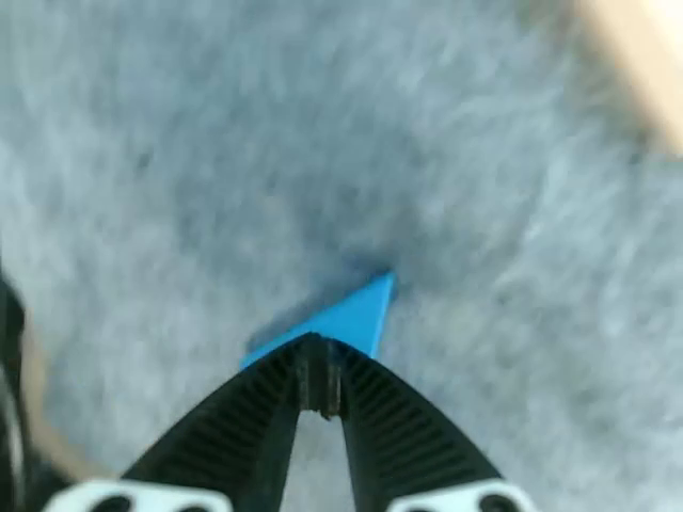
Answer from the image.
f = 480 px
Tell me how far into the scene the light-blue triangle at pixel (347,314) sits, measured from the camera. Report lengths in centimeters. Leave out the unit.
11.7
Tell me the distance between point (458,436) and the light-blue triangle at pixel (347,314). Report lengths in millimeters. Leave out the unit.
40
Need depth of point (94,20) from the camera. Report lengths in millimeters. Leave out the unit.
109
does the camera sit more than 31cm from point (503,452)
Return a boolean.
false
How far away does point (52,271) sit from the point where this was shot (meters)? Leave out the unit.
0.123
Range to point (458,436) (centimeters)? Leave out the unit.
8.9
